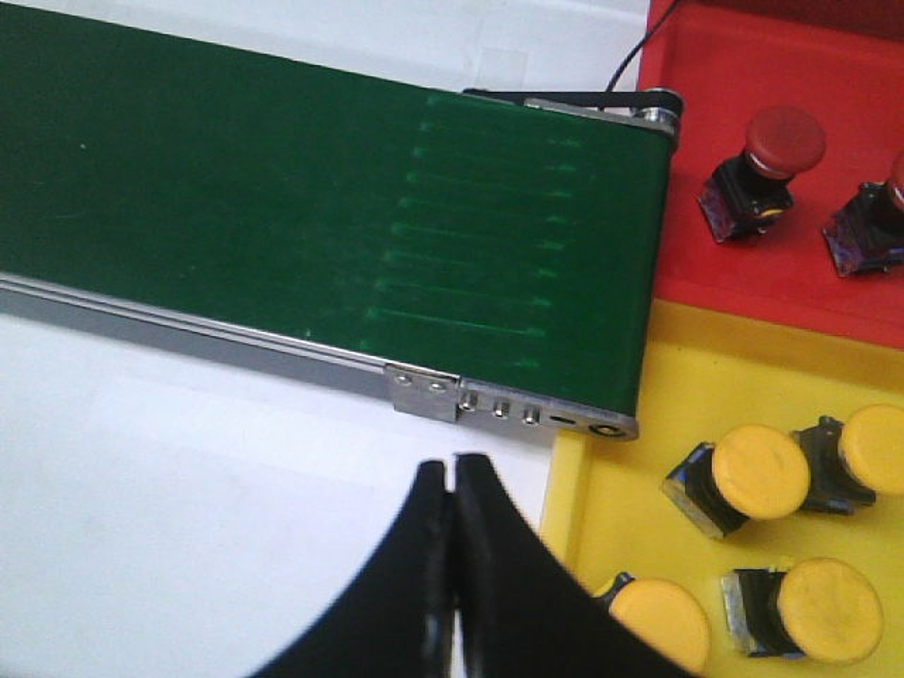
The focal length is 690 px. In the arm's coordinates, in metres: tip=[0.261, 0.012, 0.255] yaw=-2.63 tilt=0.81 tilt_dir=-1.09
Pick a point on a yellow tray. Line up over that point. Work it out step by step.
Yellow tray: pixel (721, 370)
Going straight down, the gripper lands at: (450, 608)
Gap right in the image ≈ 0.147 m
Gap up in the image ≈ 0.115 m
Image right, in the arm's axes = (cos(yaw), sin(yaw)) = (cos(-2.63), sin(-2.63)) = (-0.872, -0.490)
Image up, in the arm's axes = (-sin(yaw), cos(yaw)) = (0.490, -0.872)
Move = gap right * image right + gap up * image up = 0.147 * (-0.872, -0.490) + 0.115 * (0.490, -0.872) = (-0.072, -0.172) m
New position = tip + move = (0.261, 0.012) + (-0.072, -0.172) = (0.189, -0.160) m
Distance to move = sqrt((-0.072)^2 + (-0.172)^2) = 0.186 m
Lined up to begin with (within 0.02 m)? 0.186 >= 0.02, so no
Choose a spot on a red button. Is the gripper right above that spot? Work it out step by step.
Red button: pixel (786, 140)
Going straight down, the gripper lands at: (450, 608)
Gap right in the image ≈ 0.165 m
Gap up in the image ≈ 0.201 m
Image right, in the arm's axes = (cos(yaw), sin(yaw)) = (cos(-2.63), sin(-2.63)) = (-0.872, -0.490)
Image up, in the arm's axes = (-sin(yaw), cos(yaw)) = (0.490, -0.872)
Move = gap right * image right + gap up * image up = 0.165 * (-0.872, -0.490) + 0.201 * (0.490, -0.872) = (-0.045, -0.256) m
New position = tip + move = (0.261, 0.012) + (-0.045, -0.256) = (0.216, -0.244) m
Distance to move = sqrt((-0.045)^2 + (-0.256)^2) = 0.260 m
Lined up (within 0.02 m)? 0.260 >= 0.02, so no
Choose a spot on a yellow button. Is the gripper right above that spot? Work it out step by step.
Yellow button: pixel (829, 608)
Going straight down, the gripper lands at: (450, 608)
Gap right in the image ≈ 0.141 m
Gap up in the image ≈ -0.007 m
Image right, in the arm's axes = (cos(yaw), sin(yaw)) = (cos(-2.63), sin(-2.63)) = (-0.872, -0.490)
Image up, in the arm's axes = (-sin(yaw), cos(yaw)) = (0.490, -0.872)
Move = gap right * image right + gap up * image up = 0.141 * (-0.872, -0.490) + (-0.007) * (0.490, -0.872) = (-0.126, -0.063) m
New position = tip + move = (0.261, 0.012) + (-0.126, -0.063) = (0.135, -0.051) m
Distance to move = sqrt((-0.126)^2 + (-0.063)^2) = 0.141 m
Lined up (within 0.02 m)? 0.141 >= 0.02, so no
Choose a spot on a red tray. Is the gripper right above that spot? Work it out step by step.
Red tray: pixel (736, 62)
Going straight down, the gripper lands at: (450, 608)
Gap right in the image ≈ 0.191 m
Gap up in the image ≈ 0.322 m
Image right, in the arm's axes = (cos(yaw), sin(yaw)) = (cos(-2.63), sin(-2.63)) = (-0.872, -0.490)
Image up, in the arm's axes = (-sin(yaw), cos(yaw)) = (0.490, -0.872)
Move = gap right * image right + gap up * image up = 0.191 * (-0.872, -0.490) + 0.322 * (0.490, -0.872) = (-0.009, -0.374) m
New position = tip + move = (0.261, 0.012) + (-0.009, -0.374) = (0.252, -0.362) m
Distance to move = sqrt((-0.009)^2 + (-0.374)^2) = 0.374 m
Lined up (within 0.02 m)? 0.374 >= 0.02, so no
